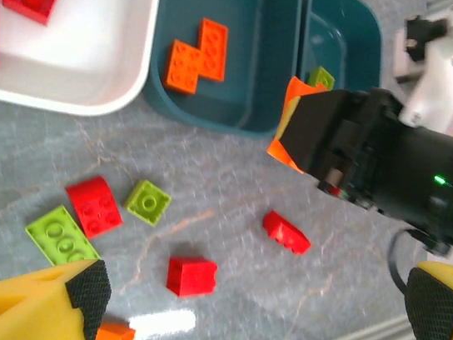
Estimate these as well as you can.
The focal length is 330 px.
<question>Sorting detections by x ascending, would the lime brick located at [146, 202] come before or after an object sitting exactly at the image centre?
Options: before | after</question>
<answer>before</answer>
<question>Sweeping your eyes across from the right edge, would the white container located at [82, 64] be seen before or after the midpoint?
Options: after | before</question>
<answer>after</answer>
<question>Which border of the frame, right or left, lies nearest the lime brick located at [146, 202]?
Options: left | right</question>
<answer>left</answer>
